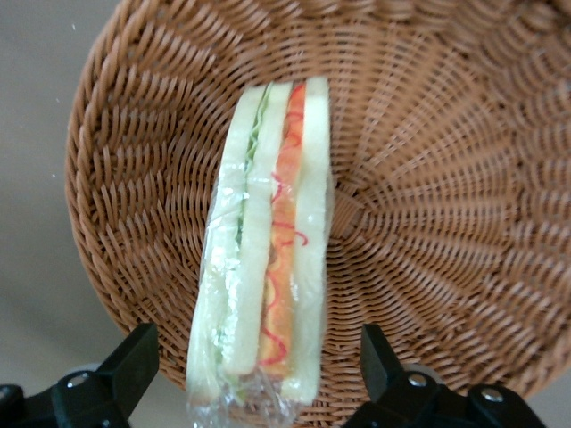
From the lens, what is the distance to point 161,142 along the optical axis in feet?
0.689

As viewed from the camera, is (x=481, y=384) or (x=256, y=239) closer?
(x=481, y=384)

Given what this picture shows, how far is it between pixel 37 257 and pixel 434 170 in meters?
0.295

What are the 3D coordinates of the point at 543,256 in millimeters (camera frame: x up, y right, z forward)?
(-21, 145, 195)

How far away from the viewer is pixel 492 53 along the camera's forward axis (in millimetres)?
172

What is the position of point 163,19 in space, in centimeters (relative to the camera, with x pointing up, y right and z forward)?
(9.4, -5.8, 16.1)

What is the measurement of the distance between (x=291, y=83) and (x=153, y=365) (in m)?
0.146

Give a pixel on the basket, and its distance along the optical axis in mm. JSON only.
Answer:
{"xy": [445, 178], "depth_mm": 201}

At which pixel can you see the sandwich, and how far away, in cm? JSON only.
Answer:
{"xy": [268, 267], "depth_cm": 13.4}

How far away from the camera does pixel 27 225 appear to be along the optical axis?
260mm

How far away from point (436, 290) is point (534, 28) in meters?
0.150

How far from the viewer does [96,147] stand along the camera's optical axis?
183mm

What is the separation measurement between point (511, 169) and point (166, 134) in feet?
0.669

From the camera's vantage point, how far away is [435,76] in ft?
0.610

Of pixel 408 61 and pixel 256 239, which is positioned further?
pixel 408 61

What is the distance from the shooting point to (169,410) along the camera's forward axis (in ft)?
1.000

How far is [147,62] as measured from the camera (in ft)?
0.570

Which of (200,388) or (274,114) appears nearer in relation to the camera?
(200,388)

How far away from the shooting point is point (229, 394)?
0.402 feet
